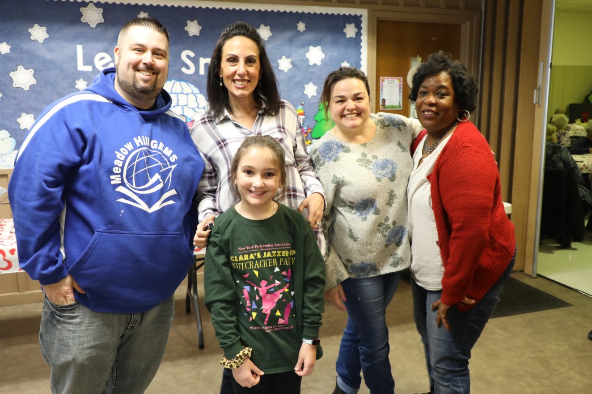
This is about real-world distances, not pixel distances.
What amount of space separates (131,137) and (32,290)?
8.93ft

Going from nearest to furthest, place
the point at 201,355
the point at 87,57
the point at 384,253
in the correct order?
the point at 384,253 < the point at 201,355 < the point at 87,57

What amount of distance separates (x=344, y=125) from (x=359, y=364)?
0.98m

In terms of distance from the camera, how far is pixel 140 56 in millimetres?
1476

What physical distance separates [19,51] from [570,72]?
6.99 meters

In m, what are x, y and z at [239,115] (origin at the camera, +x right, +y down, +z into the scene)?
(-0.19, -0.28, 1.71)

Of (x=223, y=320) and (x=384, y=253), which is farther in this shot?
(x=384, y=253)

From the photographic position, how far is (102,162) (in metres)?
1.42

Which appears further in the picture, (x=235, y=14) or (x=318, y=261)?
(x=235, y=14)

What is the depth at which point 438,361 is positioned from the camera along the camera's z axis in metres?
1.67

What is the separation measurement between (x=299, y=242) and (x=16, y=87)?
2.75m

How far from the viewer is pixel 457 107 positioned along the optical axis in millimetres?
1627

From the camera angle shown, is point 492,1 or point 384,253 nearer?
point 384,253

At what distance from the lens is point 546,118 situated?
12.8ft

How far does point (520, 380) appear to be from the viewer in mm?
2577

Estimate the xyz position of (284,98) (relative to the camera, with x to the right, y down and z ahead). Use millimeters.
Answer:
(-86, -774, 3910)

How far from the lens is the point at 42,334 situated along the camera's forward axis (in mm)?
1555

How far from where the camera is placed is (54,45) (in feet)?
11.0

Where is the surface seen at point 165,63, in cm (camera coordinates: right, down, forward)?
(-40, -41, 154)

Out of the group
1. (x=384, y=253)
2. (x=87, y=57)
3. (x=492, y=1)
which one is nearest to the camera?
(x=384, y=253)

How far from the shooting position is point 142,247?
1470mm

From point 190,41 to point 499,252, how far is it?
2801mm

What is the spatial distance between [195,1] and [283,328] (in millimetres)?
2815
